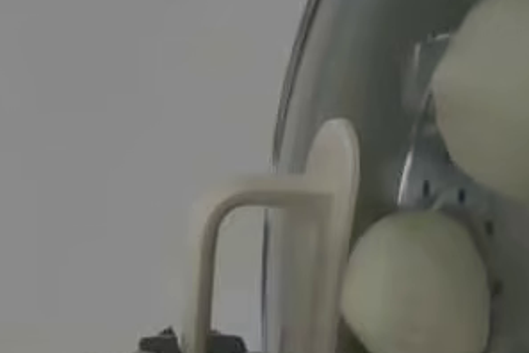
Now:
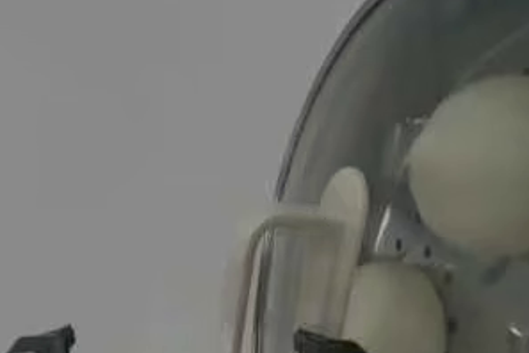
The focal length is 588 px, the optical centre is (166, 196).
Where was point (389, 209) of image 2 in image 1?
[412, 147]
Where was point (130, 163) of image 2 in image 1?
[119, 112]
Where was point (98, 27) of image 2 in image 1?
out of view
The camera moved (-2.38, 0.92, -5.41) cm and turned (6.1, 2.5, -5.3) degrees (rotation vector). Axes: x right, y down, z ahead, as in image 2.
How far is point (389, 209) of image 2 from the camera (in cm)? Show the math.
In image 1: (412, 147)
Lens distortion: small
With the camera's turn undone = (412, 147) rotated by (-6.1, -2.5, 5.3) degrees = (383, 231)
Disparity in y = 231 - 209 = 22 px
Pixels from centre = 231 - 196 = 35 px
Depth = (focal length * move down - pixels from centre * move ahead) / disparity = (588 * 0.92 - 35 * (-5.41)) / 22 = (540.96 - (-189.35)) / 22 = 730.31 / 22 = 33.2 cm
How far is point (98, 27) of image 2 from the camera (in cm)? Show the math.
In image 1: out of view, so can't triangulate
Depth: about 53.1 cm
